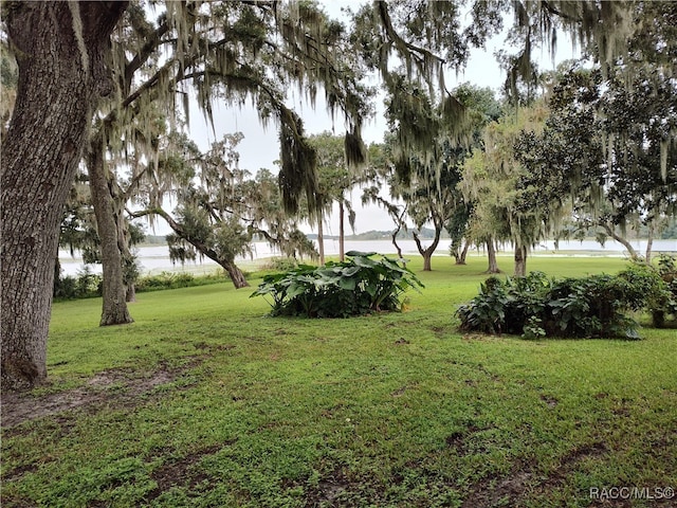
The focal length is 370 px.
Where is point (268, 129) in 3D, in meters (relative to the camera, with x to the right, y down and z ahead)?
(-1.32, -2.34, 6.93)

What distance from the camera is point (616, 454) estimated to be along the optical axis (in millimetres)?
1938

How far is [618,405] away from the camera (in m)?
2.49

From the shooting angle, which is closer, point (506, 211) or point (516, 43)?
point (516, 43)

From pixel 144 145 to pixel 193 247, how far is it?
765cm

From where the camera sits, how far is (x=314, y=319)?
6559 millimetres

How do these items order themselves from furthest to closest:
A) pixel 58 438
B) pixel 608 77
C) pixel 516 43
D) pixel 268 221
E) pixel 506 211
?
1. pixel 268 221
2. pixel 506 211
3. pixel 516 43
4. pixel 608 77
5. pixel 58 438

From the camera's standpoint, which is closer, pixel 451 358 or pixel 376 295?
pixel 451 358

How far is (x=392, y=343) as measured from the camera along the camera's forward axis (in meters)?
4.55

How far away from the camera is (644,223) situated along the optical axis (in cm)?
441

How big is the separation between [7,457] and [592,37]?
17.7ft

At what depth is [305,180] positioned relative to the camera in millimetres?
6566

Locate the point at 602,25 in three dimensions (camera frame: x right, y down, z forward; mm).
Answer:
(2143, -1851, 2992)

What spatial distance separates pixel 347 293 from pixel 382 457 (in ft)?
15.7

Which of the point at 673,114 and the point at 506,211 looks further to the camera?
the point at 506,211

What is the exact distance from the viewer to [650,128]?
3.40 meters

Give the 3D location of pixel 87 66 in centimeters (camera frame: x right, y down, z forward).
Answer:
(-214, -160, 313)

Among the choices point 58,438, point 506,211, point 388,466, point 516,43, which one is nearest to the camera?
point 388,466

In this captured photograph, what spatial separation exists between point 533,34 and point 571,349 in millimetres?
3390

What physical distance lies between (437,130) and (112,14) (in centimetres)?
396

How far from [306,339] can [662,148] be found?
4.33 metres

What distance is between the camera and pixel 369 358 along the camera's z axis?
3969 millimetres

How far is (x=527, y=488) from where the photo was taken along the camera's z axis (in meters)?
1.75
